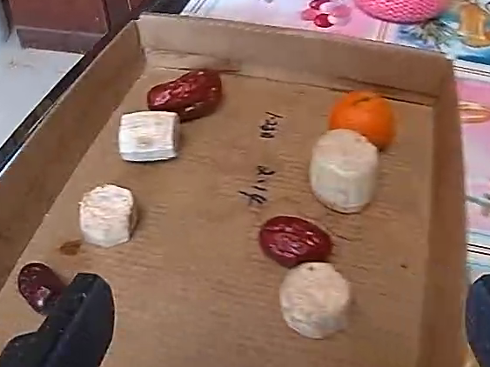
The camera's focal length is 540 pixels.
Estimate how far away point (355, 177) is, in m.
0.246
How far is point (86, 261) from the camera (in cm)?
23.7
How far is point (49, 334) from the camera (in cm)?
8.5
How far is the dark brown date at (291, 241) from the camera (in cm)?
23.4
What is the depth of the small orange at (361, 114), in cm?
28.7
